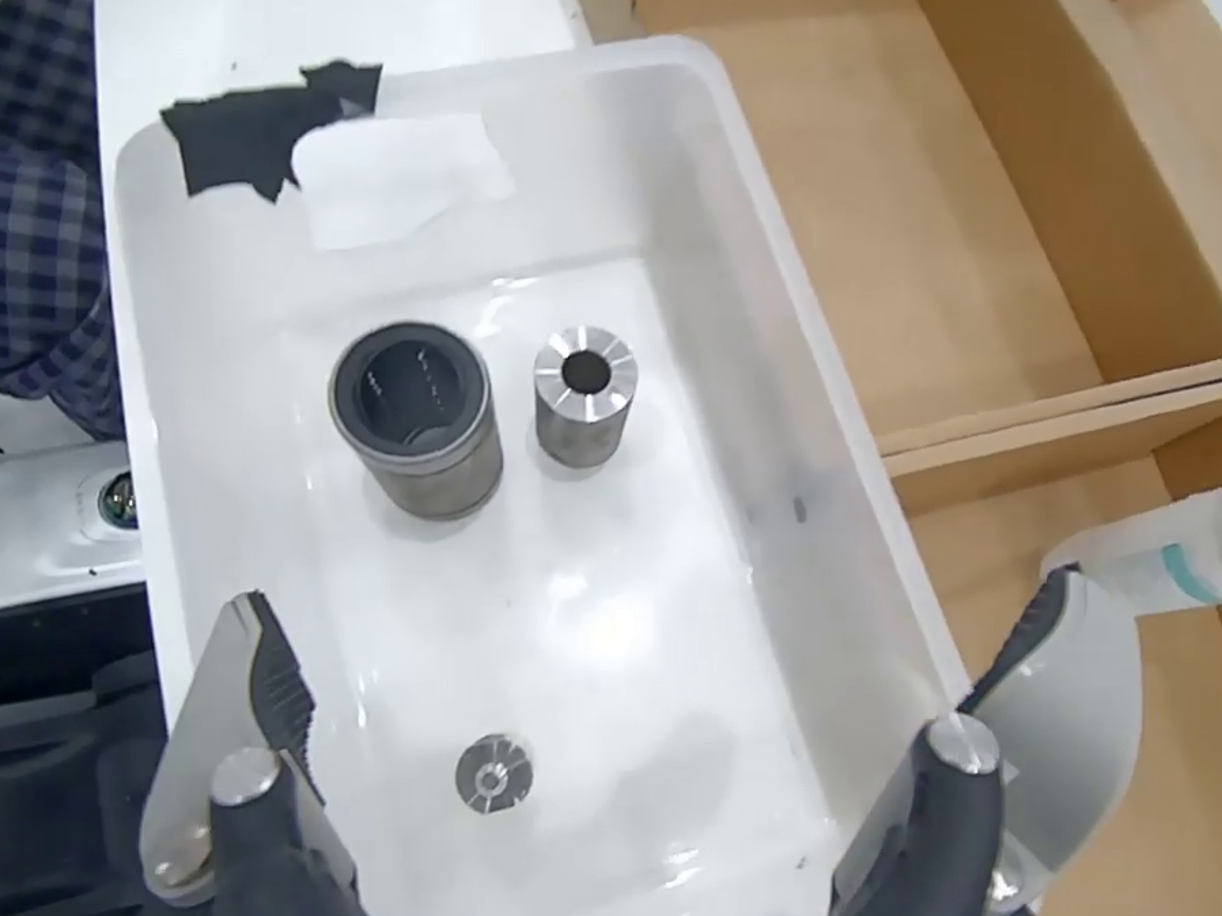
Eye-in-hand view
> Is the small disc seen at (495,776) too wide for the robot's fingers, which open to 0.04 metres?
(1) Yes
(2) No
(2)
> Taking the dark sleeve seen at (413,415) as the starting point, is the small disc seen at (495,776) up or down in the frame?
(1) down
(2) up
(1)
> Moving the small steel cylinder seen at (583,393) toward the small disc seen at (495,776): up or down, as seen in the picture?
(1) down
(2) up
(1)
